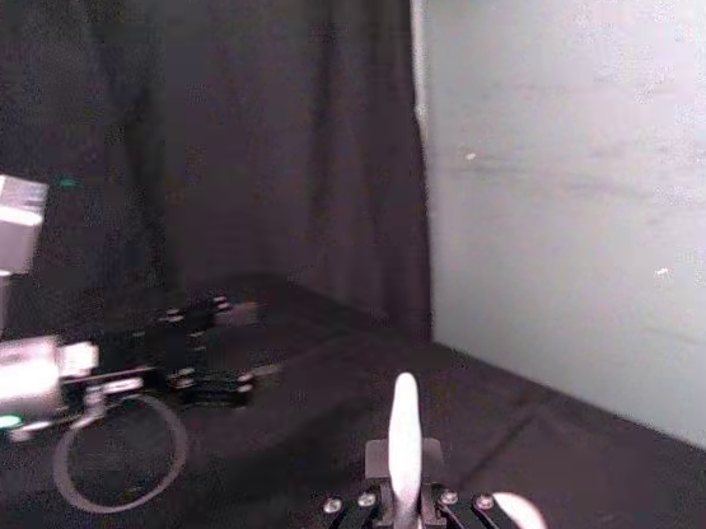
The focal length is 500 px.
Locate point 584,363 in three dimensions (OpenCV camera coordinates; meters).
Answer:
(0.379, 0.162, 0.804)

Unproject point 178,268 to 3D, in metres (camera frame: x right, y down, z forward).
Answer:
(-0.298, 0.008, 0.867)

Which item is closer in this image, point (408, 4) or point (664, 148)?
point (664, 148)

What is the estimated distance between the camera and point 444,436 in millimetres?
450

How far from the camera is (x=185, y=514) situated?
1.299ft

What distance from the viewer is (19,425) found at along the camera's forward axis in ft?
1.170

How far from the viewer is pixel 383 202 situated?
3.096ft

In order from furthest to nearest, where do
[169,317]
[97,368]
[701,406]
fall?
[701,406] → [169,317] → [97,368]

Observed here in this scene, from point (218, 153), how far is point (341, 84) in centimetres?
24.2

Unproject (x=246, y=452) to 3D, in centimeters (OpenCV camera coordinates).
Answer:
(-9.7, 17.1, 45.7)

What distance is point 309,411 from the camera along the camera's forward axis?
0.504 m

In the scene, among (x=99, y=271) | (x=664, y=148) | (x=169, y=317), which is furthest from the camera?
(x=99, y=271)

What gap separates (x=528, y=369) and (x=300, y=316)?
1.440ft

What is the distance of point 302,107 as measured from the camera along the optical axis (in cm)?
86.4

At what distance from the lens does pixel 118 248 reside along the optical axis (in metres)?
0.794

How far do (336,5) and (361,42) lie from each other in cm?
7.0

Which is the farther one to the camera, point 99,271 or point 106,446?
point 99,271

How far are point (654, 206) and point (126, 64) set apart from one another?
0.766 m

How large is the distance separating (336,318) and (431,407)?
251 millimetres

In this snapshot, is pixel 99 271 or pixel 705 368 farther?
pixel 99 271

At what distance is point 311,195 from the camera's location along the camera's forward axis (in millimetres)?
922

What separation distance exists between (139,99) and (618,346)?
81.3cm

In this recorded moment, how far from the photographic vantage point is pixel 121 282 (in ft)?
2.662
